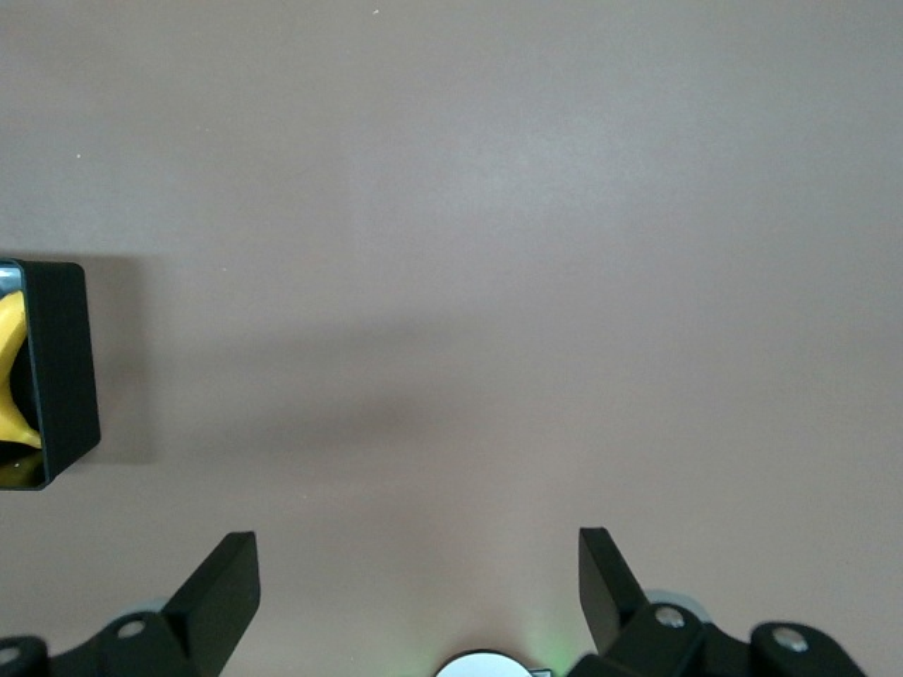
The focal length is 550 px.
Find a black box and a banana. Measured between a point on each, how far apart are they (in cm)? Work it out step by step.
Black box: pixel (51, 370), depth ~ 55.8 cm
Banana: pixel (14, 426), depth ~ 59.7 cm
Offset in the image plane ~ 9.4 cm
Depth offset = 59.7 - 55.8 = 3.9 cm
Total distance = sqrt(offset in the image plane**2 + depth offset**2) = sqrt(9.4**2 + 3.9**2) = 10.2 cm
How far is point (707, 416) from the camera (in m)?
0.650
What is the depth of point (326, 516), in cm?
68.4
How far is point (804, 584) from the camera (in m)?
0.694
